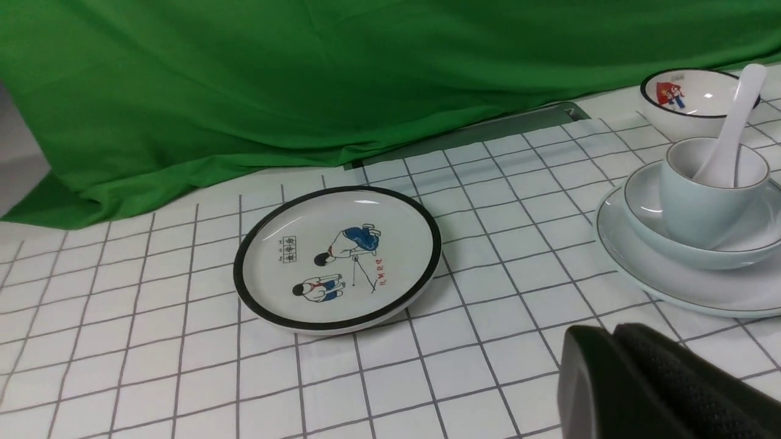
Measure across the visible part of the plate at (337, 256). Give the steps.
Physical span: about 18.4 cm
Edge pixels: (237, 292), (438, 229)
Span in pixels = sqrt((438 - 237)^2 + (292 - 229)^2) = 211 px
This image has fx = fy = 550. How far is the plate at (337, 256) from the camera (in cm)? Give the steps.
Distance from the camera = focal length * physical span / span in pixels = 550 * 18.4 / 211 = 48.0 cm
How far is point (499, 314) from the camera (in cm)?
44.6
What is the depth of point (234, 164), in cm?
64.0
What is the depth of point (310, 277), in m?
0.50
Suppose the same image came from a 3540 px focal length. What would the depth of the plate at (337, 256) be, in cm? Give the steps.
Distance from the camera = focal length * physical span / span in pixels = 3540 * 18.4 / 211 = 308.7 cm
